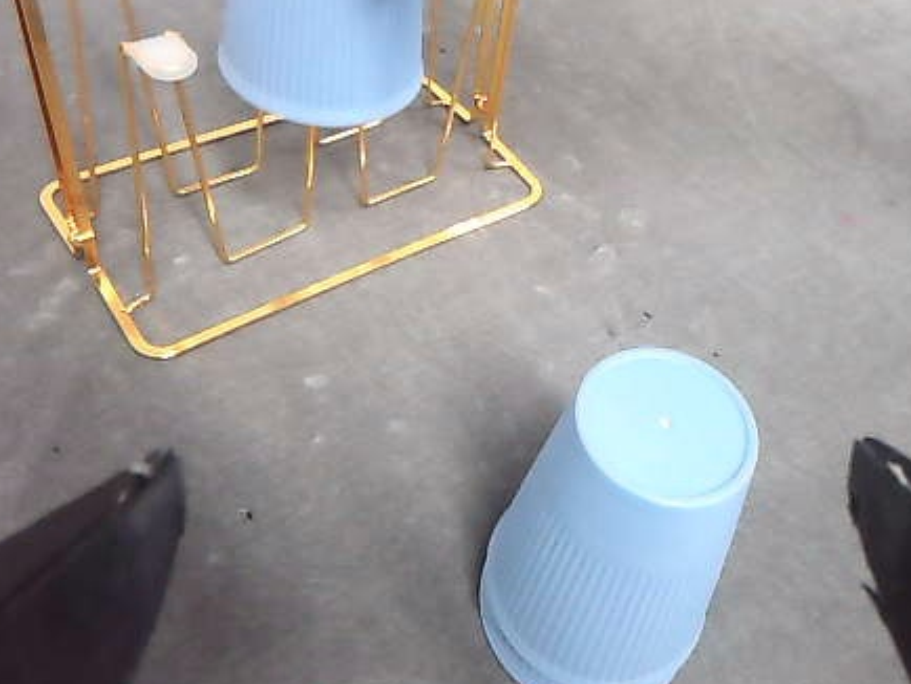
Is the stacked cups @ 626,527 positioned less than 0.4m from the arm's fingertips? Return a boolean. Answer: True
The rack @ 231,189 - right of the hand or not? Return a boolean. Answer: False
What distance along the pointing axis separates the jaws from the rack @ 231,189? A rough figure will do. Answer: Around 0.37m.
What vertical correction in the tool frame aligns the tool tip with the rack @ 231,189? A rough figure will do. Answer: 0.08m down.
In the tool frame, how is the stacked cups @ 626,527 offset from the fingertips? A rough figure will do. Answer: 0.03m to the right, 0.10m down, 0.13m forward.
